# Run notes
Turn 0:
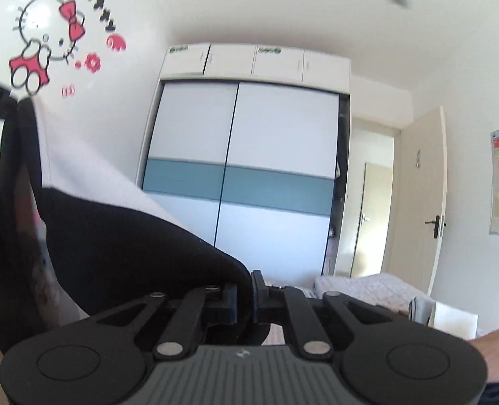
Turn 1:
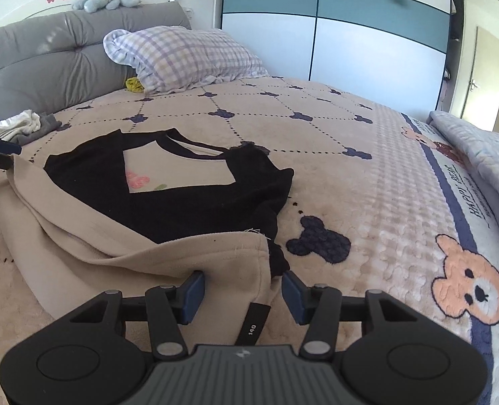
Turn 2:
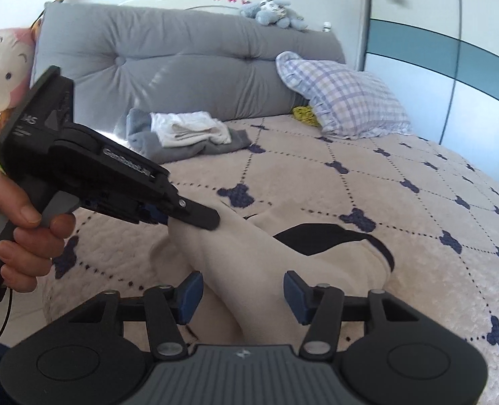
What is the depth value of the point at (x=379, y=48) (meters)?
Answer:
1.41m
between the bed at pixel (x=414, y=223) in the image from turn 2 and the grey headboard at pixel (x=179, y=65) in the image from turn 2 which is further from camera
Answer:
The grey headboard
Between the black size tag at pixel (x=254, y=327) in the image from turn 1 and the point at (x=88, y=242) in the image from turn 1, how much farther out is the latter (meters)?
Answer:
0.02m
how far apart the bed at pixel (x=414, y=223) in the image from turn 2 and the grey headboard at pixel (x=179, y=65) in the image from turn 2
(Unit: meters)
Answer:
0.70m
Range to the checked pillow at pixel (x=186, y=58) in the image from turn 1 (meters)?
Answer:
0.75m
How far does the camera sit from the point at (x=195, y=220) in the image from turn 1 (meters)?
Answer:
0.21m
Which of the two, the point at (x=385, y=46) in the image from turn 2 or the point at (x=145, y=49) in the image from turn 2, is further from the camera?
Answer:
The point at (x=385, y=46) in the image from turn 2
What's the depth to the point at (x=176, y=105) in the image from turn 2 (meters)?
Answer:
0.64m
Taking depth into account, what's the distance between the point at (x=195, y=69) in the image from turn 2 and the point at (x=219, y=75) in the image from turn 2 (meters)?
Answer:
0.08m
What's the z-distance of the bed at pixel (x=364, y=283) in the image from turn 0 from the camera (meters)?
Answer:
1.19m
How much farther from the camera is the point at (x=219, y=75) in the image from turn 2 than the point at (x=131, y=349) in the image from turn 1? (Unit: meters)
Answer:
0.66m
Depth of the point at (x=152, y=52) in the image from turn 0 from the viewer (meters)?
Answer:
1.82m
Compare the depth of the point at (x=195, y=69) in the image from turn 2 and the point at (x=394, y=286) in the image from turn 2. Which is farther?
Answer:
The point at (x=195, y=69) in the image from turn 2
